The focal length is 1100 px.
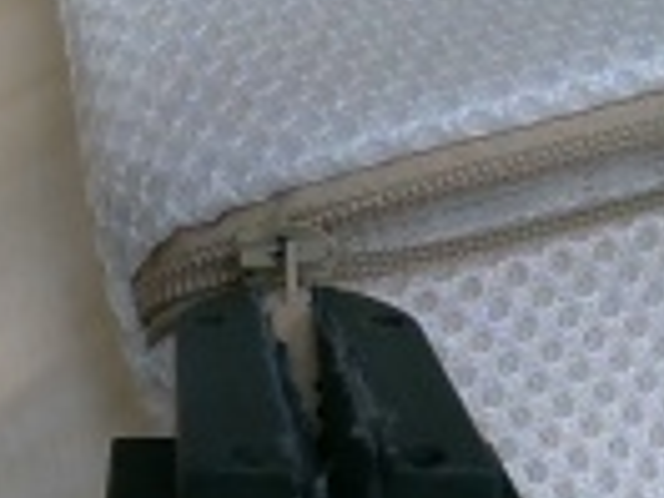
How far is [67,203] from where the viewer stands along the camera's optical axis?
14.3cm

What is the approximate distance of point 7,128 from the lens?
5.80 inches

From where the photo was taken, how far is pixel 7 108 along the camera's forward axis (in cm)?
14.9

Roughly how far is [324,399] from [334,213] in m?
0.023

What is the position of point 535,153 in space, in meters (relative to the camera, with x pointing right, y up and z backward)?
(0.020, 0.009, -0.114)

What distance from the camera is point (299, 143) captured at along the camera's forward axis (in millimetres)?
107

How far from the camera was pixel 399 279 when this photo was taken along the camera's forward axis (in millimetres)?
113

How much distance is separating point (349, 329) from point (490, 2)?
56mm

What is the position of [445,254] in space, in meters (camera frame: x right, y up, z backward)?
(0.011, -0.001, -0.115)

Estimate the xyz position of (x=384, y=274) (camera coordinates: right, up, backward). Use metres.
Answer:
(0.005, -0.003, -0.113)

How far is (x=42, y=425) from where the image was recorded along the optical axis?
0.417 feet

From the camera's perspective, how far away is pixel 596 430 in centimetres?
11.5

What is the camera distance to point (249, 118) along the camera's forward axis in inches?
4.37

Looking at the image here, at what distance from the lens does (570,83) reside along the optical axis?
0.115m
